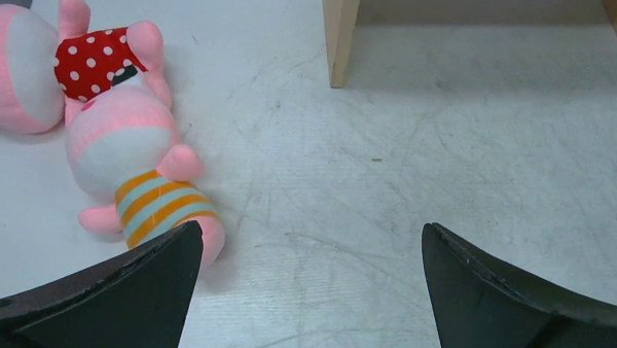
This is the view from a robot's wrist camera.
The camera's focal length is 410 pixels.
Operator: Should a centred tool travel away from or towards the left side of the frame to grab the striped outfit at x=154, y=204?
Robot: towards
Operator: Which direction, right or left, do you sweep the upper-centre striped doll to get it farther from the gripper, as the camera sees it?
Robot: left
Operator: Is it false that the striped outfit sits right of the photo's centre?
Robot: yes
